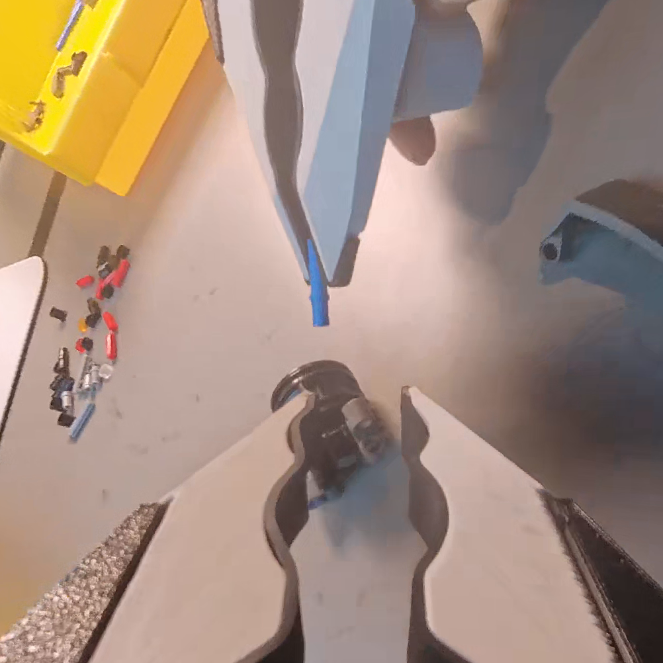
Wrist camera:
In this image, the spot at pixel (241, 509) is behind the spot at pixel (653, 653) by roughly three centimetres.
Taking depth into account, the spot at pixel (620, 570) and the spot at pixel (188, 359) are twenty-two centimetres apart.
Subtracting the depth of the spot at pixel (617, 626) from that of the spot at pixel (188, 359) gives twenty centimetres.
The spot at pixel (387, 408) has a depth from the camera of eighteen centimetres.
